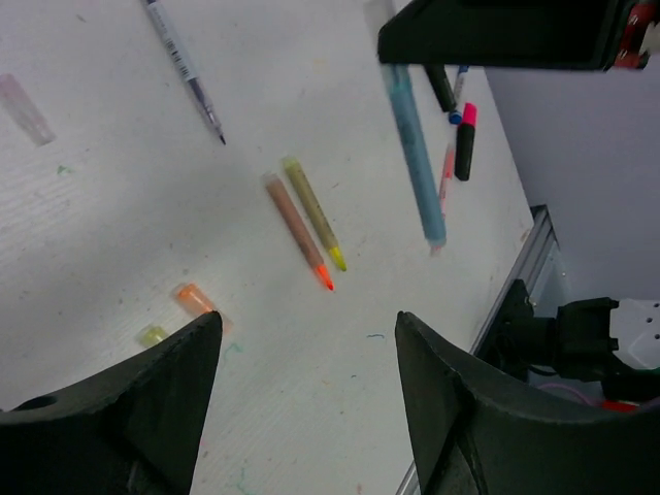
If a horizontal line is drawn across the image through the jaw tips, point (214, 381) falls below it.
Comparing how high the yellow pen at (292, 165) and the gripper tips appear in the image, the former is higher.
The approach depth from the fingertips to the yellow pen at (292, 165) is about 181 mm.
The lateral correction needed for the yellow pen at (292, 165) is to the left.
